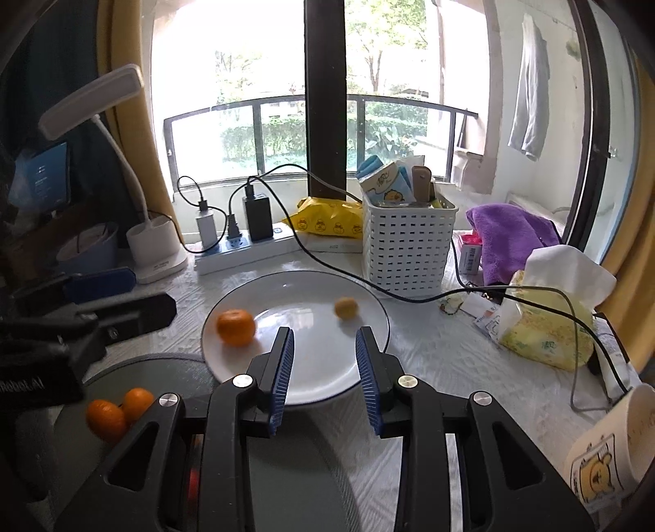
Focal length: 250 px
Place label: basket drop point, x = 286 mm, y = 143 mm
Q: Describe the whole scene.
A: Black gripper jaws with blue tips reach over a cluttered table by a window. A white plate holds an orange fruit and a smaller yellowish one, and a round grey surface beside it holds more orange fruit. Behind them are a white lamp, a power strip with plugs, a white basket, a purple cloth and packs of tissues.
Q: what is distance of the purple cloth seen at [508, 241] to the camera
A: Approximately 28.7 centimetres.
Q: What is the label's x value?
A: 286 mm
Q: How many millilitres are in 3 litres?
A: There are 3,000 millilitres in 3 litres.
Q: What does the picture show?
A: It shows a robot gripper over a table with fruit on a white plate, a white basket and assorted household items in front of a window.
